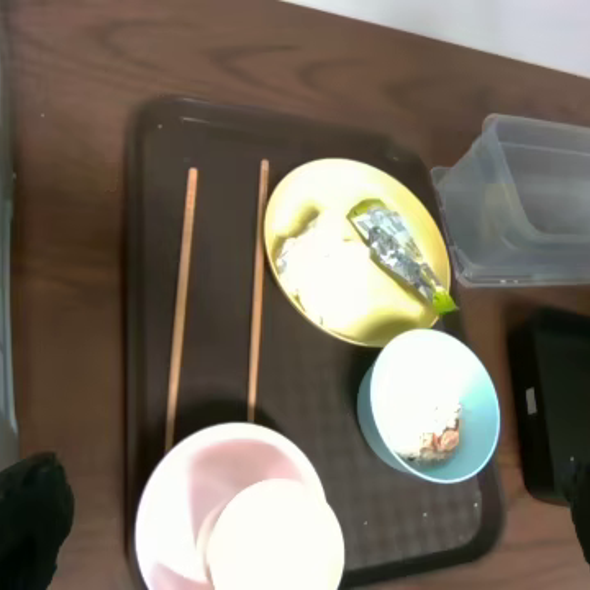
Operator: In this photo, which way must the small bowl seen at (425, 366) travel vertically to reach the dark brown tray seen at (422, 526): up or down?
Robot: down
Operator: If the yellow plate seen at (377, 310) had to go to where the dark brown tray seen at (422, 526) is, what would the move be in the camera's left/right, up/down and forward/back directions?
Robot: right by 3.0 cm; down by 17.1 cm; back by 5.4 cm
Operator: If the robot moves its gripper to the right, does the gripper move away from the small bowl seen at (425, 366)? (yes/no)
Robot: no
